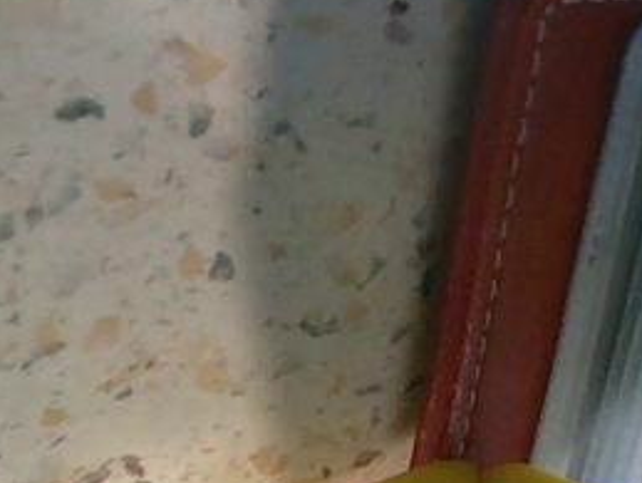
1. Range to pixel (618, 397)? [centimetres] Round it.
9 centimetres
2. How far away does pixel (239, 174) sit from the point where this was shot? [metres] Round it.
0.07 metres
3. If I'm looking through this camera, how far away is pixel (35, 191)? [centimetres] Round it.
6 centimetres
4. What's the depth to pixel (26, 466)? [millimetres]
74 millimetres
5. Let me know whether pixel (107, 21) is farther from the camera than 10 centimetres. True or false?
false
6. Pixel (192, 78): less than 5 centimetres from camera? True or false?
false
